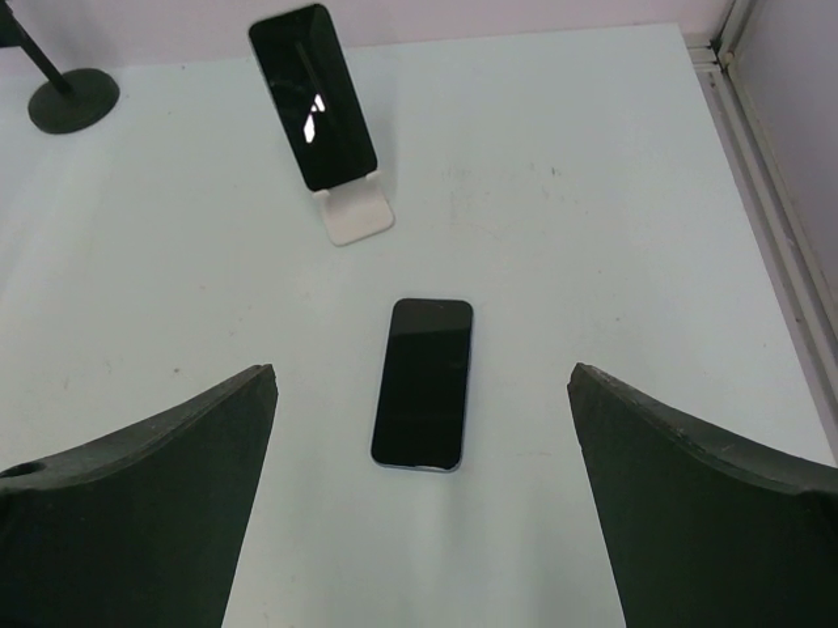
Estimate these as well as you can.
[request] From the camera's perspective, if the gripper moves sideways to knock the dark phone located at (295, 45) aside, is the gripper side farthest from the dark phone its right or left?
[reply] right
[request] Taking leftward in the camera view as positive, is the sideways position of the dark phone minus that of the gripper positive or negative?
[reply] positive
